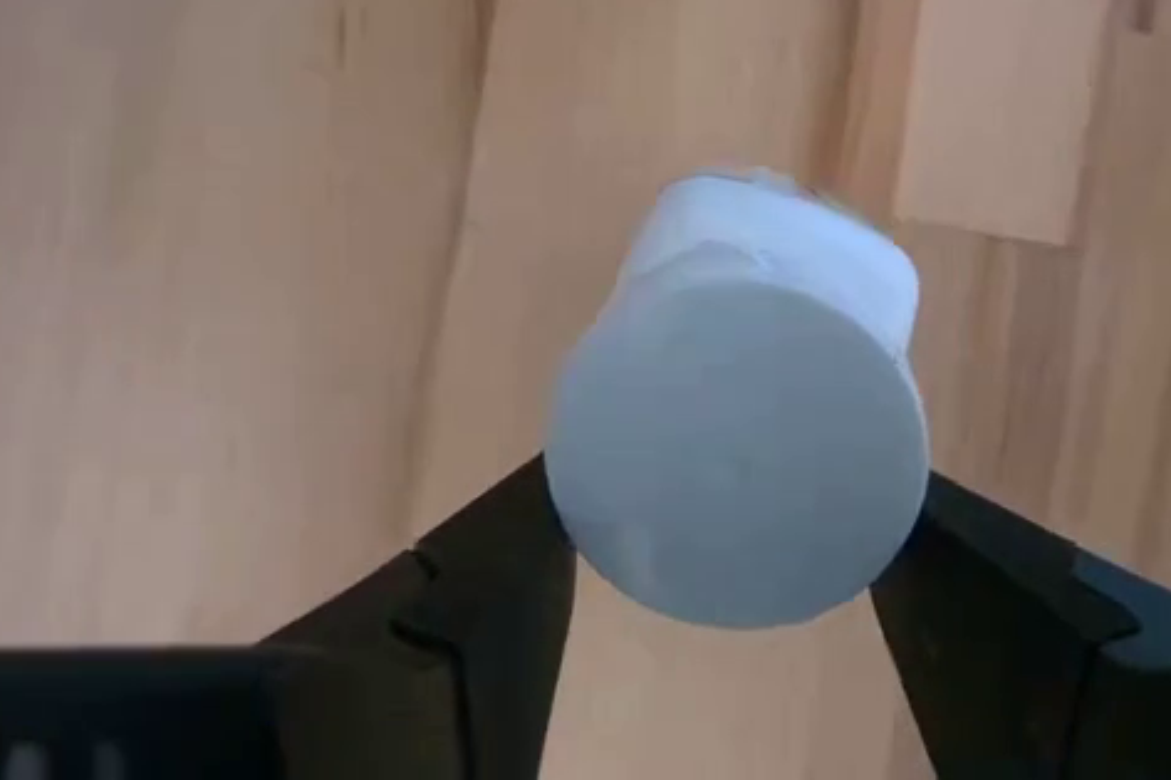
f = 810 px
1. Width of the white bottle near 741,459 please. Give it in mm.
around 36 mm
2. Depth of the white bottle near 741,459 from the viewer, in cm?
around 8 cm
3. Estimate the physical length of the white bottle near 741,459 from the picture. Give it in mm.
around 52 mm
